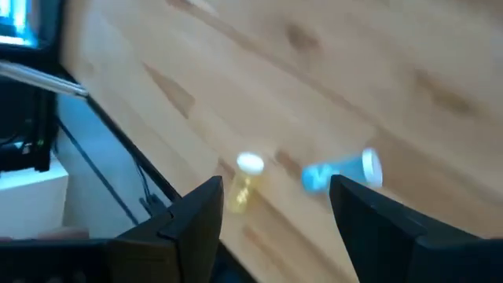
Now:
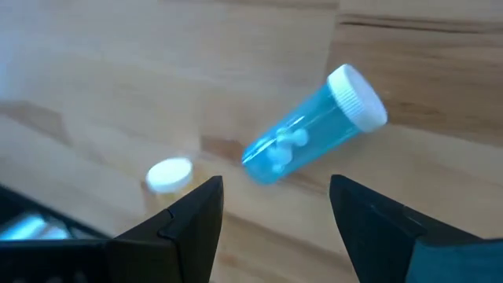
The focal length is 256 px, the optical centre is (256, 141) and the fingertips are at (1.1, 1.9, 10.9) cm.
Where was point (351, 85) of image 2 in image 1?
[371, 162]
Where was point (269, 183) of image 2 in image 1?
[309, 196]
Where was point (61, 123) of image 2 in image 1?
[192, 103]
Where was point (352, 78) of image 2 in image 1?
[373, 159]
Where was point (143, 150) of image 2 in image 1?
[237, 142]
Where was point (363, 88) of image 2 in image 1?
[375, 166]
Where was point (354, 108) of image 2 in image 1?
[368, 174]
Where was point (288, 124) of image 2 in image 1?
[332, 165]
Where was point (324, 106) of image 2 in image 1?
[356, 166]
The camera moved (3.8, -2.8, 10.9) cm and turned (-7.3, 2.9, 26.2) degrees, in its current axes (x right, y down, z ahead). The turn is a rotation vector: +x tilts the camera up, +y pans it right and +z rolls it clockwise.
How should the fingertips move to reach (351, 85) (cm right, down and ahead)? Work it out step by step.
Same point in image 1: (371, 162)
Lens distortion: small
With the camera's turn undone = (371, 162) rotated by (7.3, -2.9, -26.2) degrees = (347, 81)
Parallax in x = 347 - 351 = -4 px, too small to triangulate
Estimated depth ≈ 9.2 cm
Right of the camera = (x - centre x) * depth / focal length = (351 - 256) * 9.2 / 256 = 3.4 cm
Down from the camera = (y - centre y) * depth / focal length = (85 - 141) * 9.2 / 256 = -2.0 cm
Offset = (right, down, depth) - fingertips = (3.4, -2.0, 9.2) - (1.1, 1.9, 10.9) = (2.3, -3.9, -1.7) cm
Is that point where the fingertips would close? no
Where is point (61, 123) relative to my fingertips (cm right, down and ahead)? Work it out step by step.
Same point in image 1: (192, 103)
Lens distortion: small
With the camera's turn undone = (192, 103) rotated by (7.3, -2.9, -26.2) degrees = (159, 106)
Parallax in x = 159 - 61 = 98 px
Pixels from centre = 159 - 256 = -97 px
Depth = (focal length * move right - pixels from centre * move ahead) / parallax = (256 * 3.8 - (-97) * 10.9) / 98 = (972.8 - (-1057.3)) / 98 = 2030.1 / 98 = 20.7 cm
Right of the camera ≈ -16.0 cm
Down from the camera ≈ -1.5 cm
Offset = (right, down, depth) - fingertips = (-16.0, -1.5, 20.7) - (1.1, 1.9, 10.9) = (-17.1, -3.4, 9.8) cm
Is that point where the fingertips would close? no
